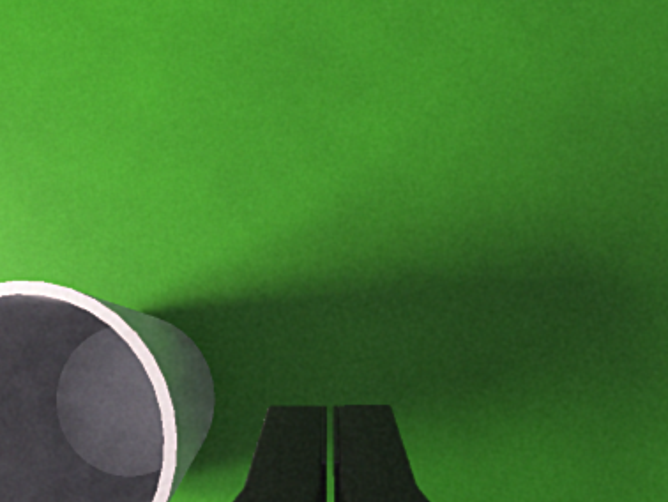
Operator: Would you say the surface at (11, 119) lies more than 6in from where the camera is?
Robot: Yes.
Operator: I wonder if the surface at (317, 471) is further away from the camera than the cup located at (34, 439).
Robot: No.
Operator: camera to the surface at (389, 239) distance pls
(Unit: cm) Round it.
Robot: Close to 31cm.
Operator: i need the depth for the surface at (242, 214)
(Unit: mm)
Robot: It's roughly 315mm from the lens.
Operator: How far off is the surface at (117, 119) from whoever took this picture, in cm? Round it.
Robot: 32cm, roughly.
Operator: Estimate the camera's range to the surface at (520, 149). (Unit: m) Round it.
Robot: Maybe 0.30m.
